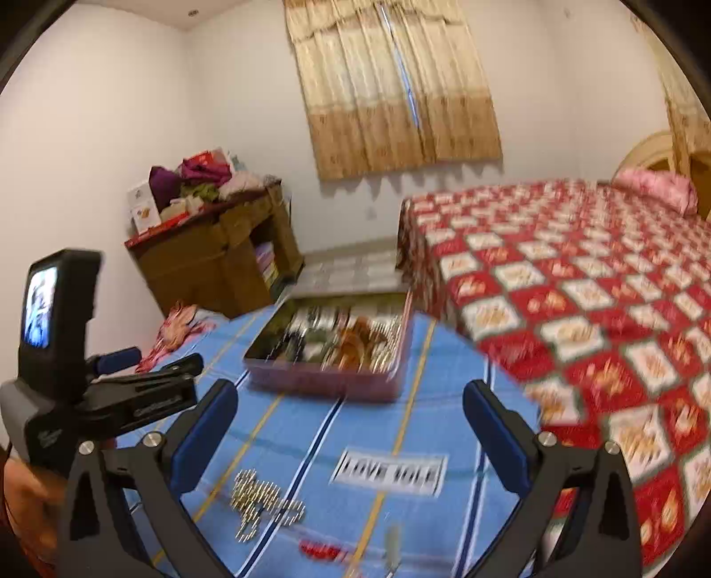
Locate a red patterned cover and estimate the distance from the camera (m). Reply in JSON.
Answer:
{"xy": [577, 284], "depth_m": 0.345}

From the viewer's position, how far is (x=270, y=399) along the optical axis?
0.32 m

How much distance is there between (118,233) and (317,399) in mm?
1469

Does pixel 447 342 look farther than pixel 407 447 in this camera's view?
Yes

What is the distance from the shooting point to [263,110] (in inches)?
67.60

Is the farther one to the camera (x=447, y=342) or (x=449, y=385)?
(x=447, y=342)

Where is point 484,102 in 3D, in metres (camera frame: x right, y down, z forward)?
(1.077, -1.570, 1.496)

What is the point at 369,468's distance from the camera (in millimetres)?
212

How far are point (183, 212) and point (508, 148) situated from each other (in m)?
2.40

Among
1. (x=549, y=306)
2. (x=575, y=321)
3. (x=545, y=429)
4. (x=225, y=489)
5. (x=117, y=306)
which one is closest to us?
(x=545, y=429)

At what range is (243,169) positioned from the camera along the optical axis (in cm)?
195.0

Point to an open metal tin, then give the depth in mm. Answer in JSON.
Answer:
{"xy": [329, 378], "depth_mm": 281}

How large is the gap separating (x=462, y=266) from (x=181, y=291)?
52.13 inches

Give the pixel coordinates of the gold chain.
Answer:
(262, 505)

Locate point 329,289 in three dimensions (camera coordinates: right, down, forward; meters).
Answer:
(-0.126, -0.097, 1.908)

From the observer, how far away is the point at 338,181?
204.1 cm

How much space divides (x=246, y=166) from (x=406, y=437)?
2340mm

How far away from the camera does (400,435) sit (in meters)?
0.23

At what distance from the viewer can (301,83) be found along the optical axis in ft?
5.18

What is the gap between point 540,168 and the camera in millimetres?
1721
